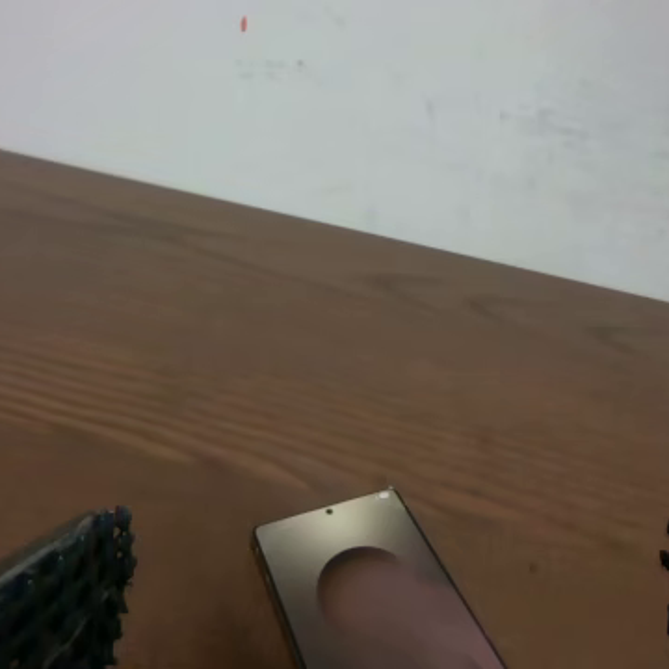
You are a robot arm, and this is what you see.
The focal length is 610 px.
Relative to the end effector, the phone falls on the left.
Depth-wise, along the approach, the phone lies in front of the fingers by 10.9 cm.
